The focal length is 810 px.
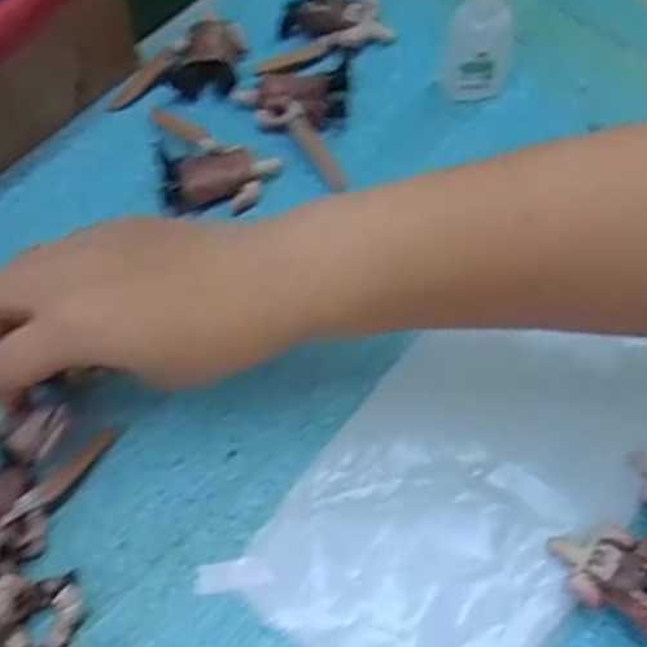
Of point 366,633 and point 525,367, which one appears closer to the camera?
point 366,633

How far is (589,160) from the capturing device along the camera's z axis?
0.254 metres

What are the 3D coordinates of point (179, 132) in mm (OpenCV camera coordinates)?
(-73, -95, 420)

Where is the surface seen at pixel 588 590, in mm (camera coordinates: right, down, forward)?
(100, 101, 299)

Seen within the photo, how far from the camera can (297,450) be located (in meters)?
0.349

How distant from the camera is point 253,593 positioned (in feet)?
1.045

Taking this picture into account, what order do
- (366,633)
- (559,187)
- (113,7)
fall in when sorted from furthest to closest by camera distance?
(113,7) → (366,633) → (559,187)

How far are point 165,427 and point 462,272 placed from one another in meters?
0.154

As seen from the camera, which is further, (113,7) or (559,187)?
(113,7)

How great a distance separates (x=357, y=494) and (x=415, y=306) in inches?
3.72

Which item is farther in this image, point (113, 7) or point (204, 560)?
point (113, 7)

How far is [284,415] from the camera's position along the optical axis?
0.358 m

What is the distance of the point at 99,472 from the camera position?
0.347m

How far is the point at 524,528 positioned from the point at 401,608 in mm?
61

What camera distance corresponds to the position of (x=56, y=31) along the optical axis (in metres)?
0.400

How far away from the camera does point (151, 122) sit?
17.02 inches

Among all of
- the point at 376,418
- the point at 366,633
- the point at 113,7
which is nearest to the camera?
the point at 366,633

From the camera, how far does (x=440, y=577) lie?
319 millimetres

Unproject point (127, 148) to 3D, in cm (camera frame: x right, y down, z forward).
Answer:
(-10.1, -9.0, 42.9)

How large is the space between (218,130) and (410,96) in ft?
0.331

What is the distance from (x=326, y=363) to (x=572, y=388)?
0.363 ft

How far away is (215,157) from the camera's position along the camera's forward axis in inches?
15.82

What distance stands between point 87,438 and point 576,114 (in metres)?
0.288
